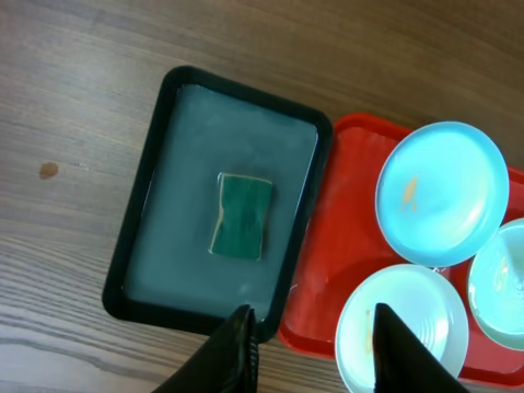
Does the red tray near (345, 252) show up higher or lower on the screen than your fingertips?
higher
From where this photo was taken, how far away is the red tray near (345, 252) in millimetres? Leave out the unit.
446
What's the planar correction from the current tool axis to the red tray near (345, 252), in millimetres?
right 37, down 185
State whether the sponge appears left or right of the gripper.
left
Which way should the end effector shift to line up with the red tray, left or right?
right
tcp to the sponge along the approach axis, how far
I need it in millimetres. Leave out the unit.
280
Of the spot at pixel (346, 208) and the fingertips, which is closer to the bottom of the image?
the fingertips
